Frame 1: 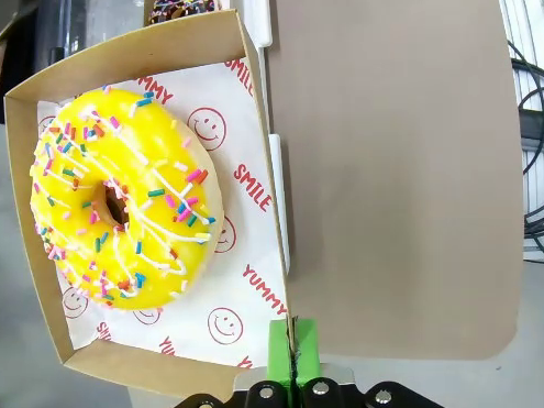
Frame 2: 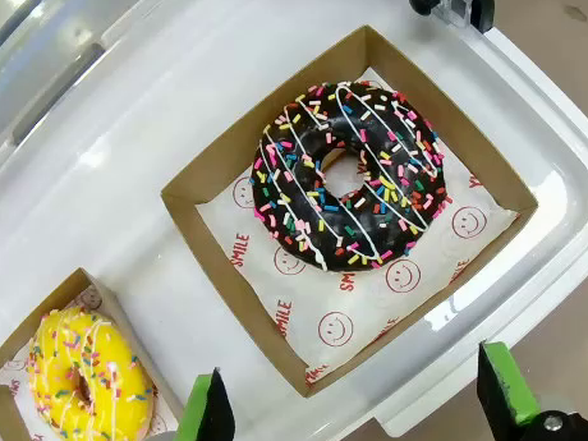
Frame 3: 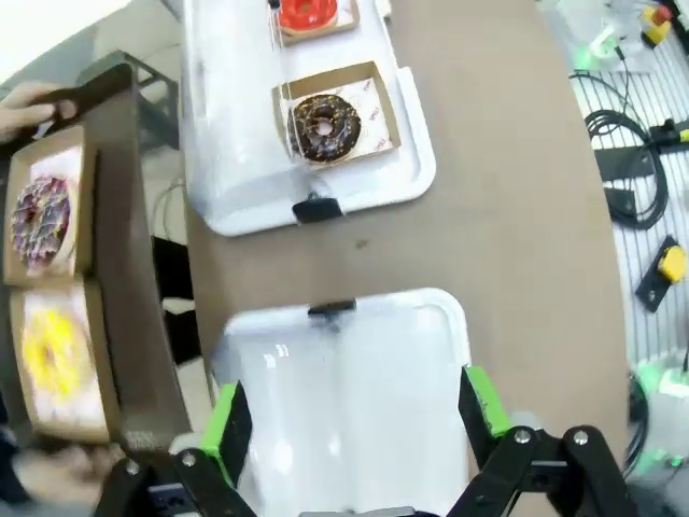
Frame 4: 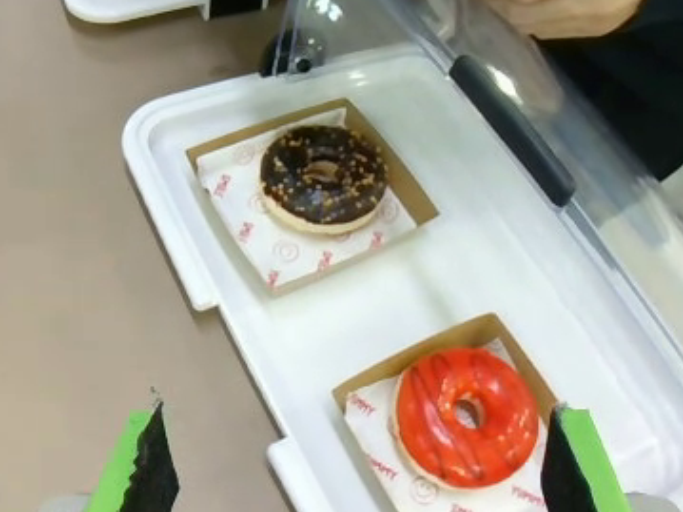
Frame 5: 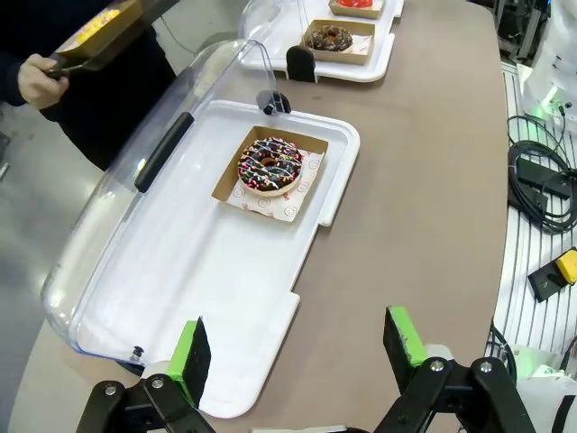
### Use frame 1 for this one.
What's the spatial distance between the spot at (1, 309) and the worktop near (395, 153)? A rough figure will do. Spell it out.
three hundred twenty-nine centimetres

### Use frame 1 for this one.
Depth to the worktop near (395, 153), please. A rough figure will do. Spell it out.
thirty-nine centimetres

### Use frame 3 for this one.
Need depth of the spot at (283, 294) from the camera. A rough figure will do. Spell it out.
forty-nine centimetres

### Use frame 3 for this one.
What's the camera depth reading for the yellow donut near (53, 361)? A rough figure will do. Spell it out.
twenty-eight centimetres

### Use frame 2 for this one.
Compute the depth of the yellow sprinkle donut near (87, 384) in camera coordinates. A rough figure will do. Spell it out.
twenty-three centimetres

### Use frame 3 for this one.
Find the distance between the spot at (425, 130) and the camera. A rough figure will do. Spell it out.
forty-six centimetres

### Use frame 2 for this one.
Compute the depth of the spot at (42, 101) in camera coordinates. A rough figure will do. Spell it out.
twenty-nine centimetres

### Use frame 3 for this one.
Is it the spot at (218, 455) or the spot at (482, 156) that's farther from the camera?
the spot at (482, 156)

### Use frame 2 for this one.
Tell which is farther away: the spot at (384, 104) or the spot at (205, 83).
the spot at (205, 83)

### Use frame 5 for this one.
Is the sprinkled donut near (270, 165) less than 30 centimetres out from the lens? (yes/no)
no

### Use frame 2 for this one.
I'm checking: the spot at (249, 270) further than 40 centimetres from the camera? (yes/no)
no

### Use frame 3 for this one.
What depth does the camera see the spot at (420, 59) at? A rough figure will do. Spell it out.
fifty centimetres

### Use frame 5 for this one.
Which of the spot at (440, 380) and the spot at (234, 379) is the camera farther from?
the spot at (234, 379)

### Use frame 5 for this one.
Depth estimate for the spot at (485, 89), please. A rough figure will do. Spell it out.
fifty-three centimetres

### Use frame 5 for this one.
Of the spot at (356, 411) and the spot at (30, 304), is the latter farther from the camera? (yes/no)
yes

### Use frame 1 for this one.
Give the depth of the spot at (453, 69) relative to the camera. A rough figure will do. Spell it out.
thirty-six centimetres

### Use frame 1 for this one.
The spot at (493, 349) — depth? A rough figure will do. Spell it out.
thirty-six centimetres

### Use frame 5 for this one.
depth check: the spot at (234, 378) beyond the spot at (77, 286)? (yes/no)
yes

